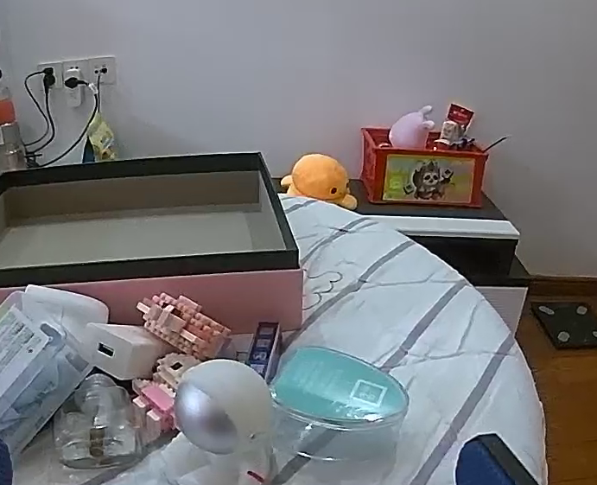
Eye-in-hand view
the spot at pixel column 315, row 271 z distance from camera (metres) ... 0.439
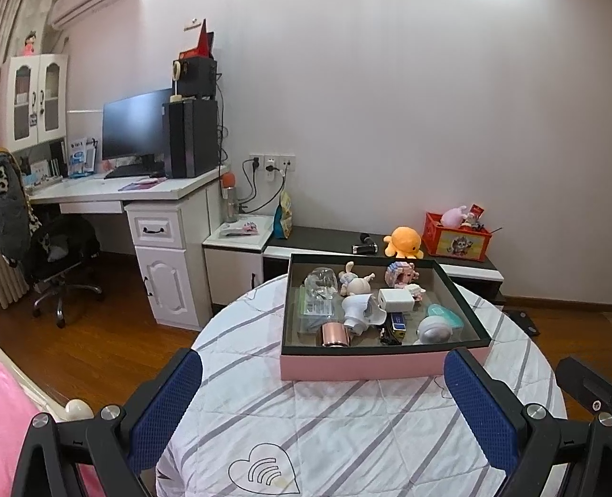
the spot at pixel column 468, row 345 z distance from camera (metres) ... 0.324
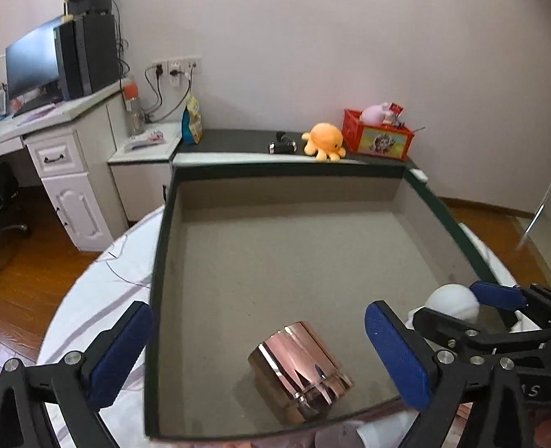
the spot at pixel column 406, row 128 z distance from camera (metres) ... 1.143
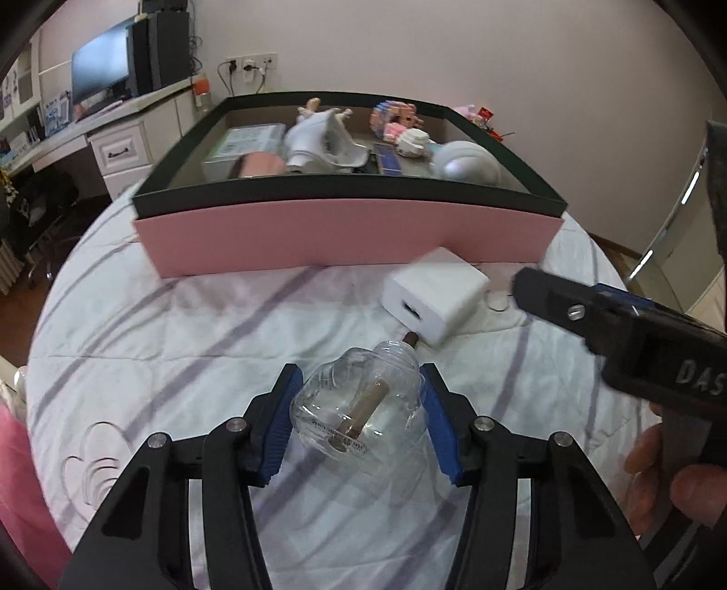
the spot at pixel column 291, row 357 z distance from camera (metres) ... 0.125
